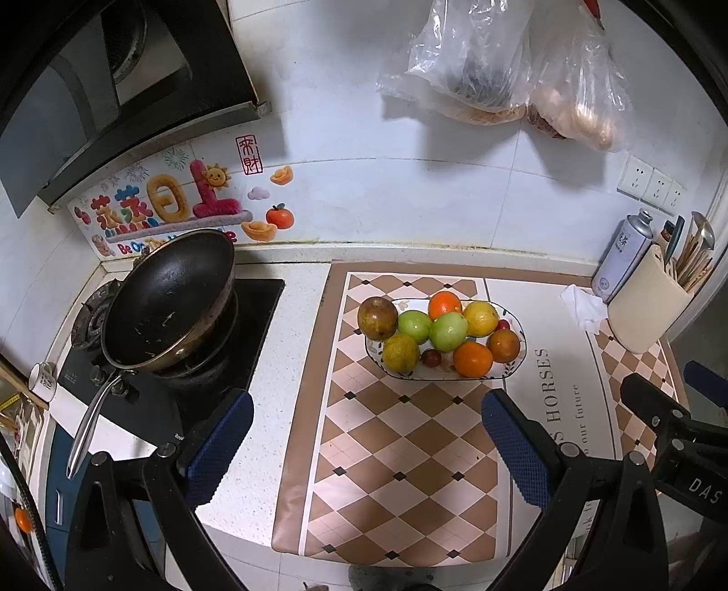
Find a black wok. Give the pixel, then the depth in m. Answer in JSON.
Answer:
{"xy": [169, 300], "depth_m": 0.470}

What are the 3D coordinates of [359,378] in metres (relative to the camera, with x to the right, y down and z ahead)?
(-0.009, 0.109, 0.431)

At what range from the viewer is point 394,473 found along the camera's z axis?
13.18 inches

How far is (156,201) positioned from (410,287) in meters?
0.63

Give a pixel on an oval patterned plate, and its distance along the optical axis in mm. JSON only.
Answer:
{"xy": [517, 364], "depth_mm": 396}

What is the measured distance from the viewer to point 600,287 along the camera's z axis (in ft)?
1.59

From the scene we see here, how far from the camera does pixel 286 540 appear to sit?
0.893 feet

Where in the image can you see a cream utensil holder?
[646, 309]

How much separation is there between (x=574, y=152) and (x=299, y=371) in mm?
626

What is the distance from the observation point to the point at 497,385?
403 millimetres

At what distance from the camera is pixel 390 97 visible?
33.2 cm

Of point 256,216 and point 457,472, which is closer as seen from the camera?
point 457,472

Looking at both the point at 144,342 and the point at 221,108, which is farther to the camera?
the point at 144,342

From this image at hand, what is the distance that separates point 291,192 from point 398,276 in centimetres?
27.1

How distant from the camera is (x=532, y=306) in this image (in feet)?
1.63

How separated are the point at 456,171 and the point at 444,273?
0.22m

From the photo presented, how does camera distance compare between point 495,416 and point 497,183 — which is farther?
point 497,183

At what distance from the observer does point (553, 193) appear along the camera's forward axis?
413mm

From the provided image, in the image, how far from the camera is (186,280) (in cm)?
48.4

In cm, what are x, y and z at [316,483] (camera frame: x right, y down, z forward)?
(-6.8, 24.2, 32.9)
